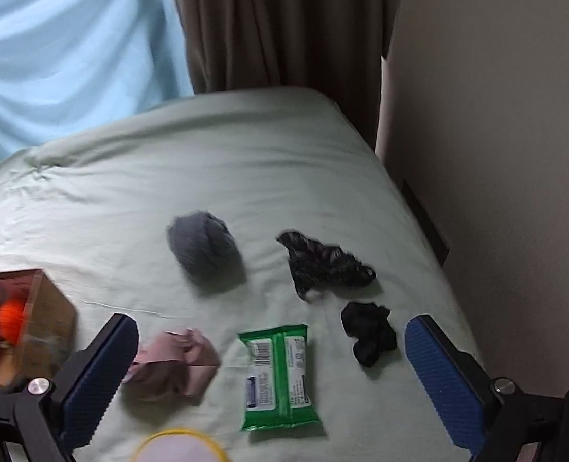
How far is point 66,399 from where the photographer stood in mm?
60

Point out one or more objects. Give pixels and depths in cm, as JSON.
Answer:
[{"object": "crumpled pink cloth", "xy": [179, 358], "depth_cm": 30.2}, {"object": "beige wall", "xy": [527, 134], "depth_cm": 35.1}, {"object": "green wipes pack", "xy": [277, 379], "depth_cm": 28.5}, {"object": "cardboard box", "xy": [51, 314], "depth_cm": 31.2}, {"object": "blue sheet", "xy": [64, 42], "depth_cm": 70.9}, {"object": "grey rolled sock", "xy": [202, 250], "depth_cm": 37.6}]

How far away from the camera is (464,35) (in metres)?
0.421

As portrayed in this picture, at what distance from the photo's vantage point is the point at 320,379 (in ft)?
1.020

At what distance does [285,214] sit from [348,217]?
0.313 feet

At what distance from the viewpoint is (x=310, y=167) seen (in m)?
0.560

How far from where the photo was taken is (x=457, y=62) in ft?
1.540

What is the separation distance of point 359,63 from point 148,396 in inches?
34.37

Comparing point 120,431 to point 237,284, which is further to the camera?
point 237,284

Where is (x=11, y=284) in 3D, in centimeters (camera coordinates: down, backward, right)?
(7.7, -31.6, -38.1)

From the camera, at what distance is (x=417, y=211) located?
75.2 cm

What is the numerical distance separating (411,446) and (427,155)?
60.2 centimetres

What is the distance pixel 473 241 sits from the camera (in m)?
0.540

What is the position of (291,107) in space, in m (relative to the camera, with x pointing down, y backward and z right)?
(-0.276, -0.669, 0.019)

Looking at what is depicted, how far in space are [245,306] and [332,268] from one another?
0.115 m

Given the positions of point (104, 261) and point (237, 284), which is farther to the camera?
point (104, 261)

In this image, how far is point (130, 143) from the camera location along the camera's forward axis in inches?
25.41

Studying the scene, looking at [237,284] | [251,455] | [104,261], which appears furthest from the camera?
[104,261]
